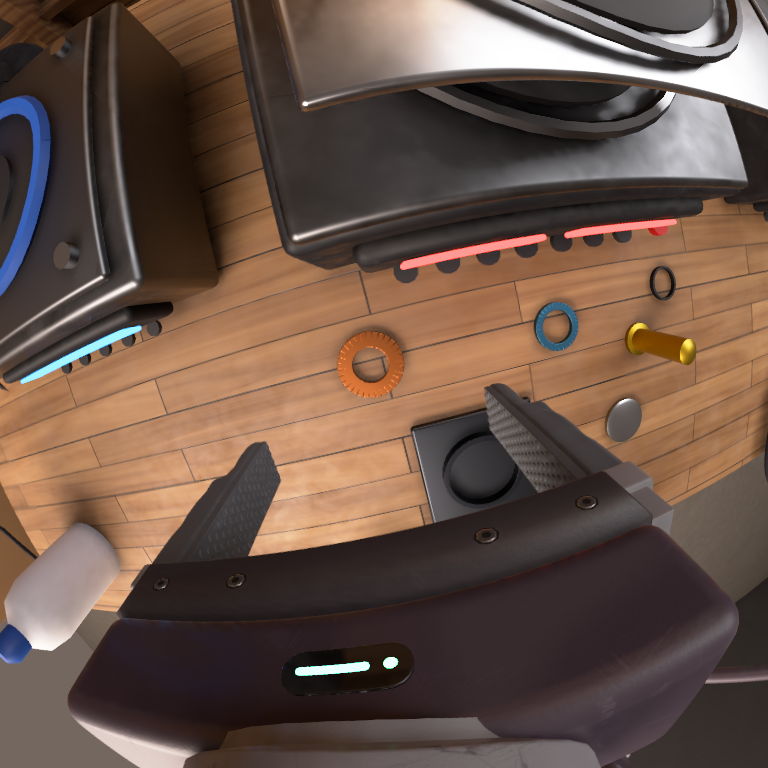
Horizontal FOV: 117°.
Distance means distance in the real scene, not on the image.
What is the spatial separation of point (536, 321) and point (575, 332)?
0.07m

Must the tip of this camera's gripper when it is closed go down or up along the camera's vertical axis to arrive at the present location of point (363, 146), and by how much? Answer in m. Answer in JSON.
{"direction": "up", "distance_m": 0.193}

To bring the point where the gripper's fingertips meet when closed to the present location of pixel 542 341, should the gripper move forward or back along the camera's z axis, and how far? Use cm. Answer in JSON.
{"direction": "forward", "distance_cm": 31.2}

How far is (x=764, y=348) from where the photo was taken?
0.51m

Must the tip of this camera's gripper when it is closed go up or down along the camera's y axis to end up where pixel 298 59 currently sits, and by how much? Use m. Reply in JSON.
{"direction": "up", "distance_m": 0.168}

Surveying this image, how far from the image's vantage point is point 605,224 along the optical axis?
32.1cm

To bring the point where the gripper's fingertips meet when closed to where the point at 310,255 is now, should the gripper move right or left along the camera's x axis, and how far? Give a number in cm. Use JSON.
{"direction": "left", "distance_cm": 5.6}

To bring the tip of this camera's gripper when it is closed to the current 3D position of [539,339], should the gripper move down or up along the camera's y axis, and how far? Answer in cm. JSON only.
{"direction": "up", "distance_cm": 8.8}

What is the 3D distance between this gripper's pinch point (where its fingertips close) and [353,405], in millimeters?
342

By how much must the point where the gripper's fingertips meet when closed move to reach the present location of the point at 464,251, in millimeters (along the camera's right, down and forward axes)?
(74, -143, 129)

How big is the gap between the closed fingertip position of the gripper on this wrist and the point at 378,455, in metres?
0.37

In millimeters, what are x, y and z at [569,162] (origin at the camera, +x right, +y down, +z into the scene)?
(143, -170, 230)

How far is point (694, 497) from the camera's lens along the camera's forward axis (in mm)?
1489

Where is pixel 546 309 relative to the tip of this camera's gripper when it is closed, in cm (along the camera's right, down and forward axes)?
(22.9, -13.0, 30.0)

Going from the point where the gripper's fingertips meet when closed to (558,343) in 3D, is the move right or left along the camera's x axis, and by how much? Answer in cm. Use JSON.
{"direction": "right", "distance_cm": 25.2}

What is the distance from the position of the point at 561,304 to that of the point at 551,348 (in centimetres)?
6.5

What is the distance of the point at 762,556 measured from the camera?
171.8 centimetres

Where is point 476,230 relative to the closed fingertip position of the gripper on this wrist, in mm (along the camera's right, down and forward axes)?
(80, -154, 106)

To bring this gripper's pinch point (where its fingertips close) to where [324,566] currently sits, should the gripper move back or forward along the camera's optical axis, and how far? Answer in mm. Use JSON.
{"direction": "back", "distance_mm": 118}
